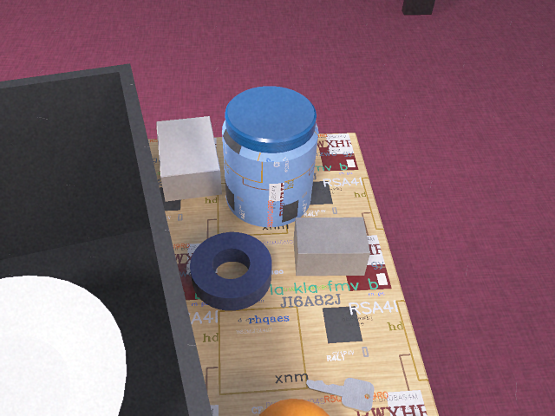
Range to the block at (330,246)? 0.432 metres or so.
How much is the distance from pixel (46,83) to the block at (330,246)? approx 0.248 metres
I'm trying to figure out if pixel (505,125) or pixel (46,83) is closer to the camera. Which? Pixel (46,83) is the nearer one.
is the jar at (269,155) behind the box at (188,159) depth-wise no
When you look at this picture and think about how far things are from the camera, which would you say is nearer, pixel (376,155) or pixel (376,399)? It's pixel (376,399).
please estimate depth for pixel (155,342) 0.400 metres from the camera.
